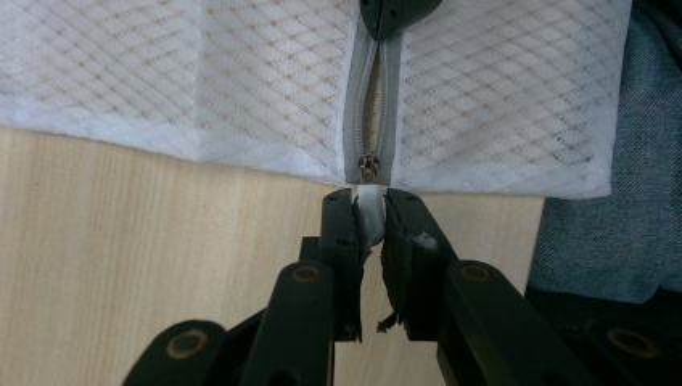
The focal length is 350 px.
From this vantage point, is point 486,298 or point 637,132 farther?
point 637,132

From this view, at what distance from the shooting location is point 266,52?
12.5cm

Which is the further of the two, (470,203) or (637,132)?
(637,132)

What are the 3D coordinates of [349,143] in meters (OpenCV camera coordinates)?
(0.003, -0.017, 0.124)

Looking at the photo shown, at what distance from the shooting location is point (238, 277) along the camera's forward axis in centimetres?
13.3

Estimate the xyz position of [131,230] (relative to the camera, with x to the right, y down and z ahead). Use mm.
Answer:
(-80, 14, 132)

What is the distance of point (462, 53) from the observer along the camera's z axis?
4.86 inches

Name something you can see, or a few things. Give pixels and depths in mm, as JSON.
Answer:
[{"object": "metal slider", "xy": [367, 166], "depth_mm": 125}]

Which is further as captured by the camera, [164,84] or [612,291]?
[612,291]

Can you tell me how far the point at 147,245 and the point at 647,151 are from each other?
0.227 m

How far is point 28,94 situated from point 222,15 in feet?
0.253

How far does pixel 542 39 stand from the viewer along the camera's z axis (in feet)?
0.401

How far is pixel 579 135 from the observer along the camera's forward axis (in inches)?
4.92

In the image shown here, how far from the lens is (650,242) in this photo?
17.1 centimetres

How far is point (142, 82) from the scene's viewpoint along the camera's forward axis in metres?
0.126

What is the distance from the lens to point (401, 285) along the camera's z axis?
0.081 m

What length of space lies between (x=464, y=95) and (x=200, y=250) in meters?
0.113

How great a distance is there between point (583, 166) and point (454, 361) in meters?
0.097
